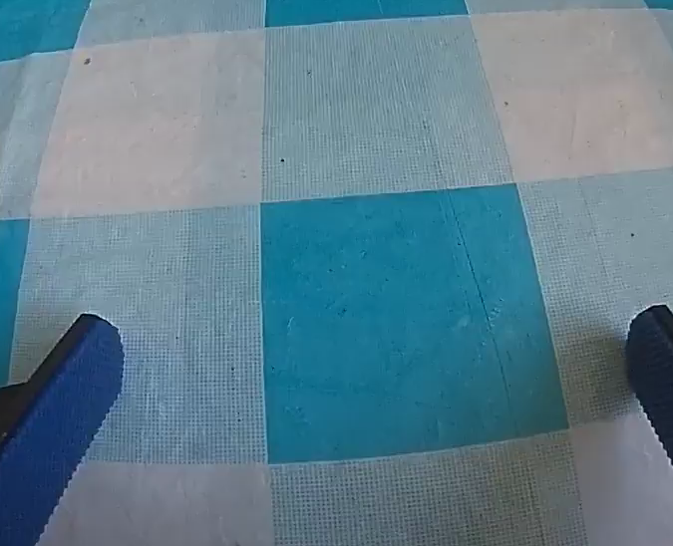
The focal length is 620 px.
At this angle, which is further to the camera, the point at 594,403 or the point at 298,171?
the point at 298,171

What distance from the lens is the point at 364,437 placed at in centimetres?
11.1

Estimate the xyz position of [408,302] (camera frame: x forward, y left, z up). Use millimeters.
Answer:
(120, -14, -6)

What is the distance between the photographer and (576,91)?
13.7cm

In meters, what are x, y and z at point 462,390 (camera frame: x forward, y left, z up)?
(0.113, -0.023, -0.023)

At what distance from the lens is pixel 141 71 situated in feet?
0.472

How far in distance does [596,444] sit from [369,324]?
50 millimetres

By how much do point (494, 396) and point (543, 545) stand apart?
0.031 m

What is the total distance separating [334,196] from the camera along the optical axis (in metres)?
0.129

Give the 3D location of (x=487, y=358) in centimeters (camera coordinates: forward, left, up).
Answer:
(11.5, -2.8, -1.7)

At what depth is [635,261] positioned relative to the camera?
12.1cm

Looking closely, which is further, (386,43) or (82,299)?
(386,43)

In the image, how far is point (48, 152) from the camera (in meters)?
0.136

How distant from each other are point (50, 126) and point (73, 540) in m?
0.097

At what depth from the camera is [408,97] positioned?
0.138 m

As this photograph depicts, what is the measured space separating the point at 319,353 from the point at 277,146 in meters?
0.048

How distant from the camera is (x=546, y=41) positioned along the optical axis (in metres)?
0.144

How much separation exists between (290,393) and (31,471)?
5.0 cm

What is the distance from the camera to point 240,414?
4.45 inches
